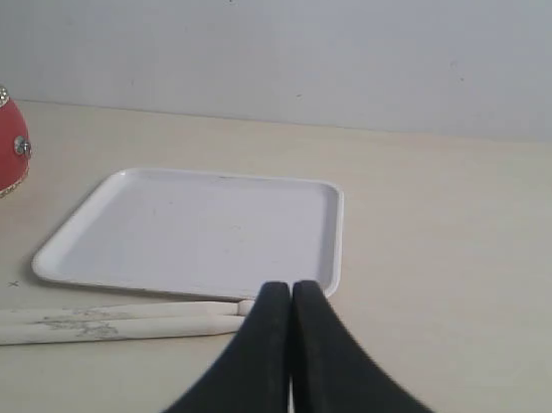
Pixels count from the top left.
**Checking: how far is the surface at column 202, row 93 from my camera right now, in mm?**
713 mm, roughly.

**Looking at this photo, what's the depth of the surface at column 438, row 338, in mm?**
About 374 mm.

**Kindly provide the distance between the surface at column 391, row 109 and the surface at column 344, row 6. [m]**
That's roughly 0.151 m.

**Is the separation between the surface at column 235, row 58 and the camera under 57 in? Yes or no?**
Yes

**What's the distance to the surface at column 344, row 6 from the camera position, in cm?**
I'd estimate 59.9 cm.

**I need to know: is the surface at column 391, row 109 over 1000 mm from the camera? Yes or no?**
No

